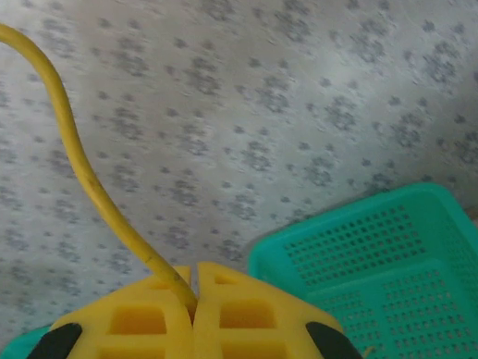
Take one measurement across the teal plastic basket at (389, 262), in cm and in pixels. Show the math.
True size: about 18.1 cm
Opposite edges: (366, 199), (366, 349)
Apparent size = 349 - 199 = 150 px
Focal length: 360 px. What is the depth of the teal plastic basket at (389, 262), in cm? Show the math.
Depth = focal length * true size / apparent size = 360 * 18.1 / 150 = 43.4 cm
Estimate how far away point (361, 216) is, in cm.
46.9
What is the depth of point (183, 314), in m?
0.07
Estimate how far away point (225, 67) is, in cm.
41.6
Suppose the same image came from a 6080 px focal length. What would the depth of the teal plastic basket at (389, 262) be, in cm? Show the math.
Depth = focal length * true size / apparent size = 6080 * 18.1 / 150 = 733.7 cm
